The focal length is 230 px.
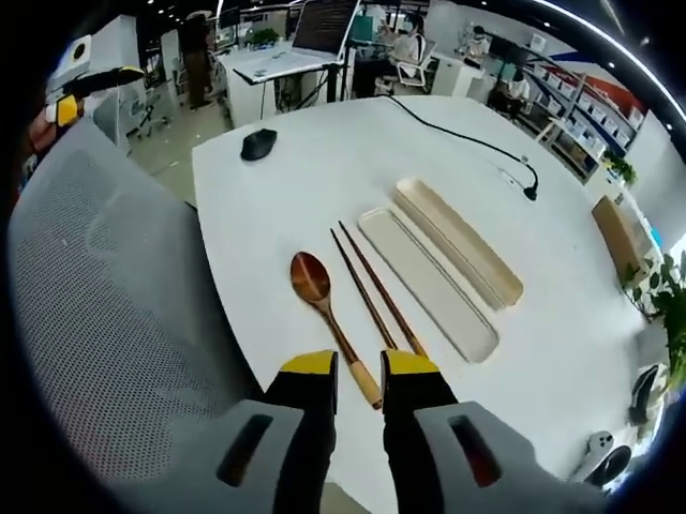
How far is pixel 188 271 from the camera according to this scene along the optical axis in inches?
11.06

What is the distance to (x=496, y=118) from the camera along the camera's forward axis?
74.5 cm

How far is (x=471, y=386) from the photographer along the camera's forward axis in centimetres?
19.5

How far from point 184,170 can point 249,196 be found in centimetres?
208.7

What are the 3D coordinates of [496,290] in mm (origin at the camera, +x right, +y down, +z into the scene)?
(190, 54, 258)

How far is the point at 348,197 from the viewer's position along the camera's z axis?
0.335 m

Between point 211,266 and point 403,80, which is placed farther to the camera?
point 403,80

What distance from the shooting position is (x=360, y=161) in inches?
15.47

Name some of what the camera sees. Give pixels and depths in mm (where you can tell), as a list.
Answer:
- white table (289,182): 346 mm
- black cable (476,140)
- black mouse (257,144): 367 mm
- tan cutlery case (456,255): 284 mm
- wooden spoon (316,284): 237 mm

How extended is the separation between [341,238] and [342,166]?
0.159 metres

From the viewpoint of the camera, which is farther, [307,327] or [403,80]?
[403,80]

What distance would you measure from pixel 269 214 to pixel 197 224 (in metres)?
0.191

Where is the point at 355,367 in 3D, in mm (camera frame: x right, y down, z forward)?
(0, 114, 200)

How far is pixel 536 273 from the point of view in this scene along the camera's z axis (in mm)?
288

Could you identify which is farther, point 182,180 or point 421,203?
point 182,180

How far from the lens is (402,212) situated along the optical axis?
327 mm

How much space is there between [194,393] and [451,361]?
28.7 cm

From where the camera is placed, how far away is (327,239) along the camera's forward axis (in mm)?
289
